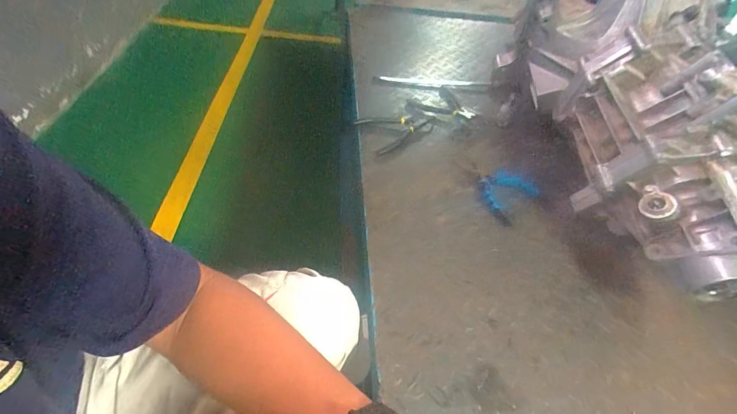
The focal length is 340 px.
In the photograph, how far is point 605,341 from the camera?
0.412 m

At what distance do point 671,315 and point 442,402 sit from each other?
1.086 ft

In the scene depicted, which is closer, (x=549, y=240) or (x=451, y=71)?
(x=549, y=240)

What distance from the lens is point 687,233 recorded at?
393mm

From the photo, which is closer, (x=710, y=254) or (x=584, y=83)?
(x=710, y=254)

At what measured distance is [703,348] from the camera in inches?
16.49

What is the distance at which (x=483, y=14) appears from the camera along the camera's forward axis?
3.609 ft

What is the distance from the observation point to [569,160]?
56.8 centimetres

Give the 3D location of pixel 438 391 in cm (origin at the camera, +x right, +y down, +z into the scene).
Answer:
(7.3, 19.2, 35.5)

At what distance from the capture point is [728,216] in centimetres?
36.2

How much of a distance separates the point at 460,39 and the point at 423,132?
400mm

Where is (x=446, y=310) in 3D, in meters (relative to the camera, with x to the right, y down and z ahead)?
(0.094, 0.125, 0.415)

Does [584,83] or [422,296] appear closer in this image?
[422,296]

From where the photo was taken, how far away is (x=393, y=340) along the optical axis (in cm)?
38.0

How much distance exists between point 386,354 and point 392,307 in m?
0.055

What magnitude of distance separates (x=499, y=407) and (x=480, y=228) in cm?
23.1

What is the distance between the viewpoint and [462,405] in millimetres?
350

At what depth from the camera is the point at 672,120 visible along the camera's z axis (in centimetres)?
42.6

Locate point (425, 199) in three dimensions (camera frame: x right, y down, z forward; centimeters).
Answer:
(8.8, -1.2, 52.5)

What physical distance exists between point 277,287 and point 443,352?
19.8cm

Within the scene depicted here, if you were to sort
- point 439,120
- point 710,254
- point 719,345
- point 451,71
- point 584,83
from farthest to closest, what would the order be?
point 451,71
point 439,120
point 584,83
point 719,345
point 710,254

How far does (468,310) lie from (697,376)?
0.891ft

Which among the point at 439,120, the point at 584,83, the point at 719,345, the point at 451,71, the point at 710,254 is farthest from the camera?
the point at 451,71
